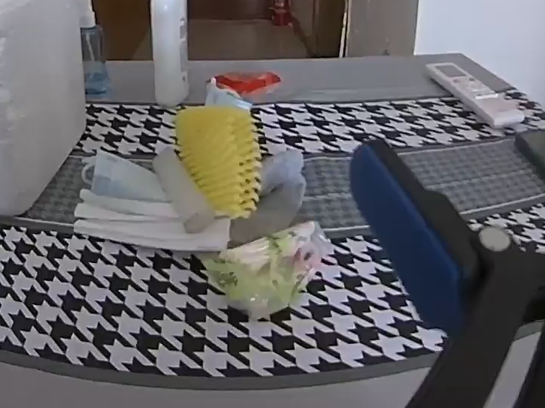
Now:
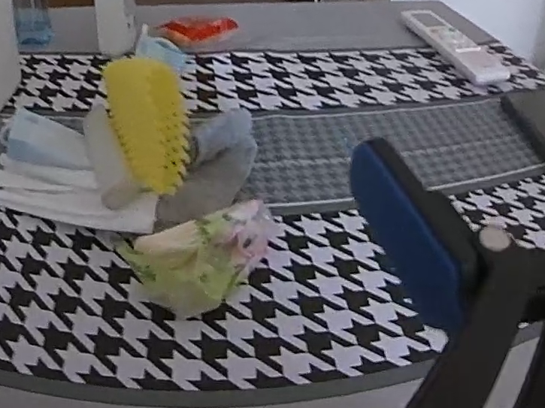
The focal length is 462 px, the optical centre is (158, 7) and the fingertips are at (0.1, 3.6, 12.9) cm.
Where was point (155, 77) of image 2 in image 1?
[236, 121]
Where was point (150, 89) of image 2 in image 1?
[232, 131]
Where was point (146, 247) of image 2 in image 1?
[228, 259]
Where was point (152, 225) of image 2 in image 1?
[226, 244]
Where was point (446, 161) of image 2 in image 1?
[467, 192]
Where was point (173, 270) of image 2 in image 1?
[253, 277]
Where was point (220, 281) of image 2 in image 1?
[287, 288]
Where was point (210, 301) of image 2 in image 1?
[280, 304]
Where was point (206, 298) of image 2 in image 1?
[278, 300]
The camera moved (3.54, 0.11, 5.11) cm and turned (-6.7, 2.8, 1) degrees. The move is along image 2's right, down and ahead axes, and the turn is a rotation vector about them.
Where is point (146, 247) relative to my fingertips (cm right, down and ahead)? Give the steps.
In image 1: (228, 259)
Lens distortion: too large to triangulate
Depth by eye: about 19.0 cm
Right of the camera: about -0.5 cm
Down from the camera: about 10.9 cm
From the fingertips = (right, down, depth) - fingertips = (-0.5, 10.9, 19.0) - (0.1, 3.6, 12.9) = (-0.6, 7.3, 6.1) cm
Is that point where the fingertips would close? no
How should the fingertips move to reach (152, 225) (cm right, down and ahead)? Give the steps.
In image 1: (226, 244)
Lens distortion: too large to triangulate
Depth by eye: about 22.2 cm
Right of the camera: about -0.3 cm
Down from the camera: about 11.3 cm
From the fingertips = (right, down, depth) - fingertips = (-0.3, 11.3, 22.2) - (0.1, 3.6, 12.9) = (-0.4, 7.7, 9.3) cm
Is that point where the fingertips would close? no
